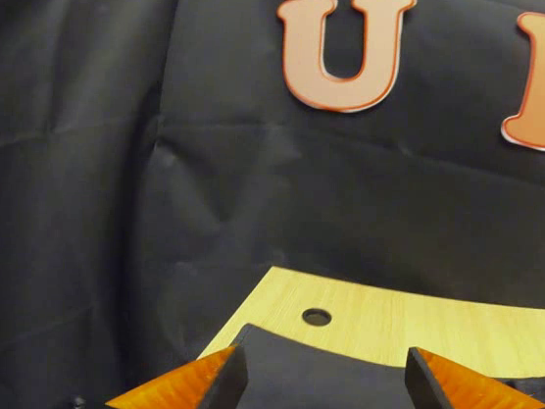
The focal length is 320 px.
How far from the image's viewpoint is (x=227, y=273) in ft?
2.300

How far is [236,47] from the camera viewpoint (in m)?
0.539

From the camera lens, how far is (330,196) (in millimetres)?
578

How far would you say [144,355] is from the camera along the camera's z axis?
28.13 inches

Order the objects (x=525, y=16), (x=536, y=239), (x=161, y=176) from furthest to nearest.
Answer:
(x=161, y=176), (x=536, y=239), (x=525, y=16)

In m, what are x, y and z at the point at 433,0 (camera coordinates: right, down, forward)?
(0.246, -0.402, 0.371)

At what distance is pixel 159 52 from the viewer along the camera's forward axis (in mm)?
568

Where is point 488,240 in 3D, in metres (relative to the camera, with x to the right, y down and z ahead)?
(0.402, 0.074, 0.483)

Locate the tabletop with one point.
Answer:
[486, 331]

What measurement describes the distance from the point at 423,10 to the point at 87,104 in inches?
24.59

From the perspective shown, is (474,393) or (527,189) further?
(527,189)

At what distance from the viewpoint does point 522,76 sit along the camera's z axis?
364 millimetres

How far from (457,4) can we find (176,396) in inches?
24.93

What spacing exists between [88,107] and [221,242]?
43.0 cm

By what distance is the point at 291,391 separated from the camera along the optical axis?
31.4cm

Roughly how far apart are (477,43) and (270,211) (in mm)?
532

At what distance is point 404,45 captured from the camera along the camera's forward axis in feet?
1.390

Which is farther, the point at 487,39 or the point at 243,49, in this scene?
the point at 243,49
